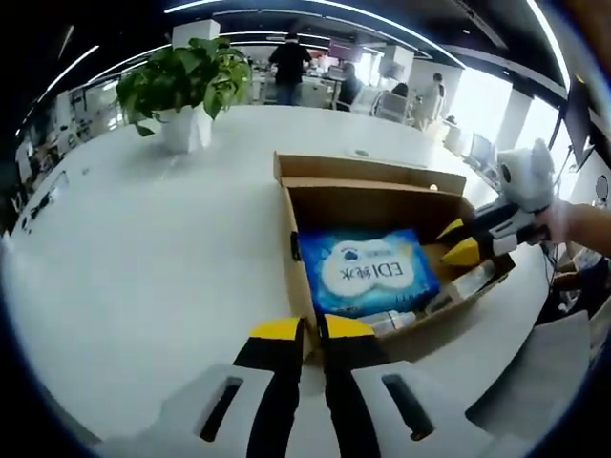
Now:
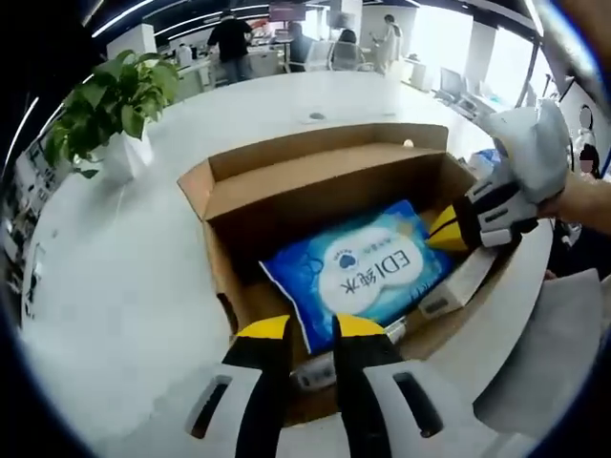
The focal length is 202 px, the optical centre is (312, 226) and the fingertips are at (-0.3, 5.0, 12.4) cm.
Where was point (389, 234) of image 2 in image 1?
[390, 248]
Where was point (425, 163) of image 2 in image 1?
[442, 202]
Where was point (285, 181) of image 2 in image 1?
[336, 183]
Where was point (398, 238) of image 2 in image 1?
[397, 253]
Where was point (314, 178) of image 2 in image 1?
[358, 186]
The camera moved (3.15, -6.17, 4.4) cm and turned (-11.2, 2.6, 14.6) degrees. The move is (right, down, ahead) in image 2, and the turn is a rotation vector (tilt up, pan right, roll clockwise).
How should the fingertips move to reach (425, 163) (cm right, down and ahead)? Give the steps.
In image 1: (442, 202)
Lens distortion: too large to triangulate
Depth by eye ≈ 21.1 cm
Right of the camera ≈ 13.8 cm
Down from the camera ≈ -7.8 cm
Offset = (right, down, depth) - fingertips = (13.8, -7.8, 21.1) - (-0.3, 5.0, 12.4) = (14.1, -12.8, 8.7) cm
Is that point where the fingertips would close? no
